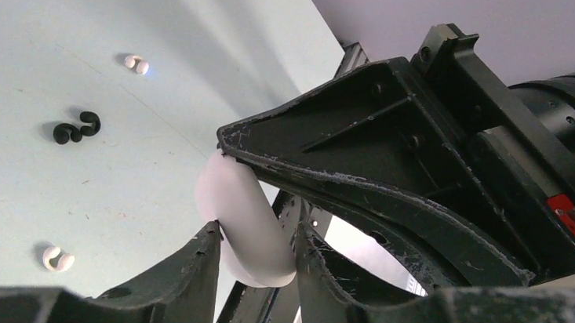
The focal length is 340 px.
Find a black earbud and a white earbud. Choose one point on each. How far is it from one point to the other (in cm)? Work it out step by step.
Black earbud: pixel (66, 131), depth ≈ 34.9 cm
White earbud: pixel (66, 260), depth ≈ 34.1 cm
Offset in the image plane ≈ 13.3 cm
Depth offset = 34.9 - 34.1 = 0.8 cm
Total distance = √(offset in the image plane² + depth offset²) = √(13.3² + 0.8²) = 13.3 cm
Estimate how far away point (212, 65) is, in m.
0.495
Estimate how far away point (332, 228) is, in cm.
65.1
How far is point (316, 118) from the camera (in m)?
0.150
